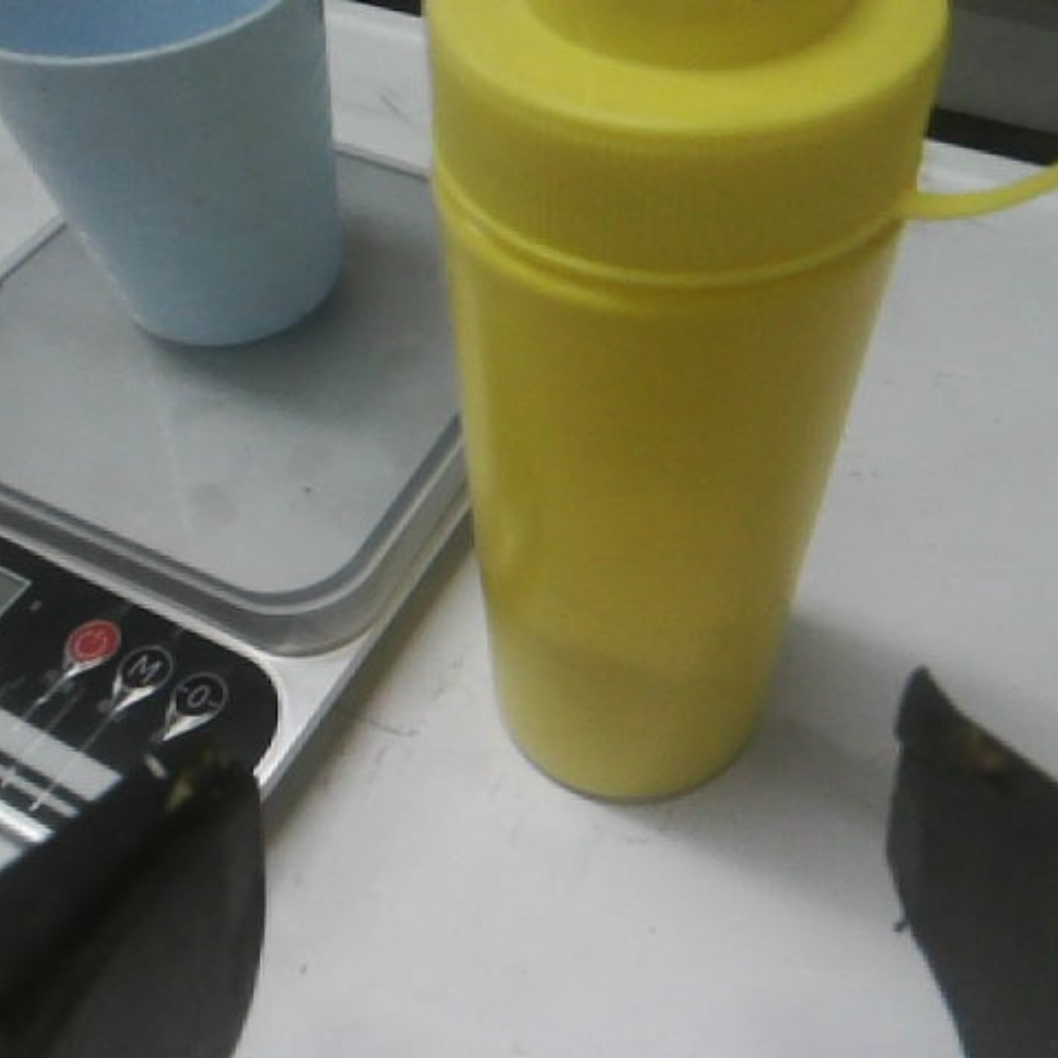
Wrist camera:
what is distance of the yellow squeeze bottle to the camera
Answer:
11.9 centimetres
